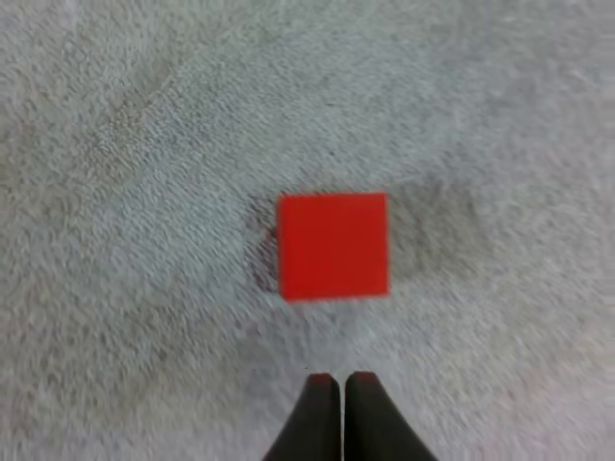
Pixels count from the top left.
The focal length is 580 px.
Question: does the camera sit more than 90 millimetres from the surface at <70, 331>
Answer yes or no.
Answer: Yes.

Question: Guess how far the surface at <569, 308> is from the lens. Roughly is fine. Write numbers in words.
Answer: Two hundred fifty-two millimetres.

Question: What distance is the surface at <109, 344> from the camera at? Roughly is fine. Write numbers in words.
Answer: Two hundred twenty-seven millimetres.

Question: From the camera, how far is the surface at <89, 278>? Roughly is fine. Write numbers in words.
Answer: Two hundred twenty-six millimetres.

